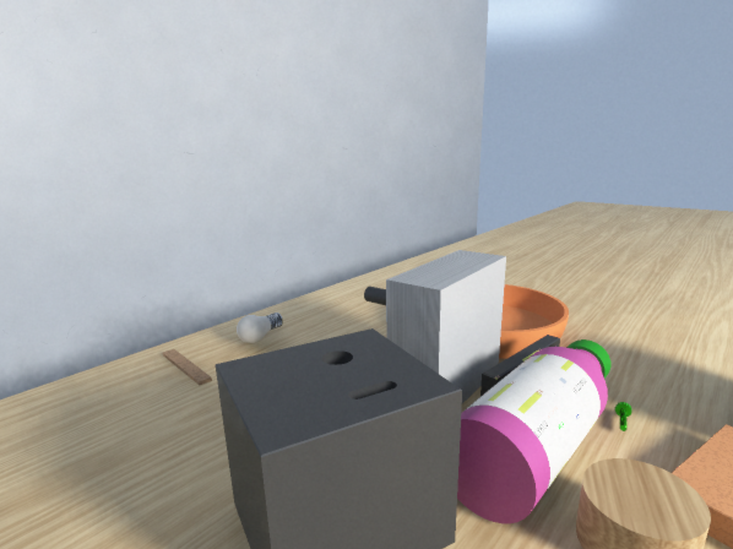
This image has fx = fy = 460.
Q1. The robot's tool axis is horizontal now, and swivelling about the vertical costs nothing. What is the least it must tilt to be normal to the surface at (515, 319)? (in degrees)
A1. approximately 90°

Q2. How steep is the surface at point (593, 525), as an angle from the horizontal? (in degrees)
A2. approximately 90°

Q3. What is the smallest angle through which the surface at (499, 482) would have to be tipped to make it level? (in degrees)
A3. approximately 90°

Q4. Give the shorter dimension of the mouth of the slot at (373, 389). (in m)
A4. approximately 0.007 metres

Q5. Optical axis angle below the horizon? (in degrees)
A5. approximately 16°

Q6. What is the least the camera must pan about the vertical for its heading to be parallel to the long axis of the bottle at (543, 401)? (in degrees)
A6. approximately 43°

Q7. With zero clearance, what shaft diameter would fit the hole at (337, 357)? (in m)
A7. approximately 0.014 metres

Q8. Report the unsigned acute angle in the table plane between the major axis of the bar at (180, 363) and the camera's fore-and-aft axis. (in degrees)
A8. approximately 42°

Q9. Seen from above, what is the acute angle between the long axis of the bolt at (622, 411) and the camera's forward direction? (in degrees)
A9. approximately 29°

